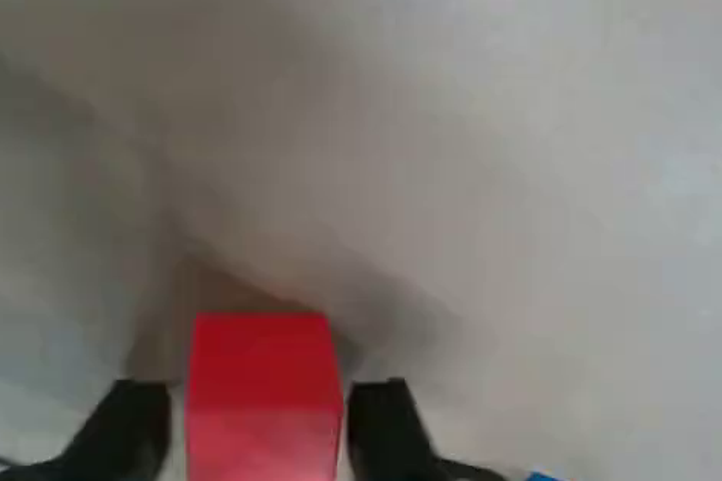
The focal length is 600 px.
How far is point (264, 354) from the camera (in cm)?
14.2
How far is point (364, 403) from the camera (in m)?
0.13
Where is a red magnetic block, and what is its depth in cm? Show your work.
Position in the image: (265, 391)
Endpoints: (186, 414), (341, 414)
Size in pixels = 341 - 186 = 155 px
Physical size: about 3.3 cm
Distance = focal length * physical size / size in pixels = 600 * 3.3 / 155 = 12.8 cm
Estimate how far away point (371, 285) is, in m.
0.16
